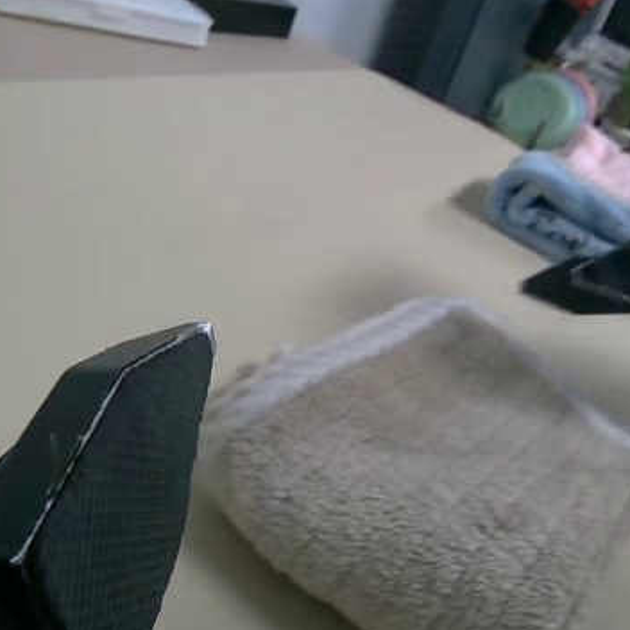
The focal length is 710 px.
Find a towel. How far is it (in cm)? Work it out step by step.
Position in the image: (412, 469)
Edges: (273, 360), (588, 597)
Apparent span = sqrt((588 - 273)^2 + (597 - 360)^2) = 394 px
Actual span: about 11.5 cm
Distance = focal length * actual span / apparent span = 710 * 11.5 / 394 = 20.7 cm
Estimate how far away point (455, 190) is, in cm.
56.6
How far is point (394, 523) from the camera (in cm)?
18.4
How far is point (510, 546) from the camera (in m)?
0.188
